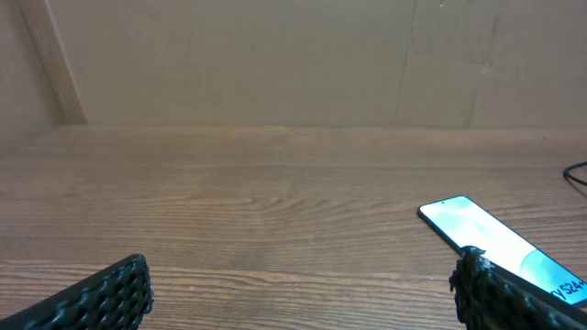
Prompt: Relative to my fingertips, how far to the side is the phone seen at x=463, y=224? Give it in cm. A rough figure will do.
Response: 20 right

Prompt: Robot, how far forward along the approach axis is the phone seen at x=463, y=224 from your fingertips? Give it in cm. A rough figure will do.
Response: 21

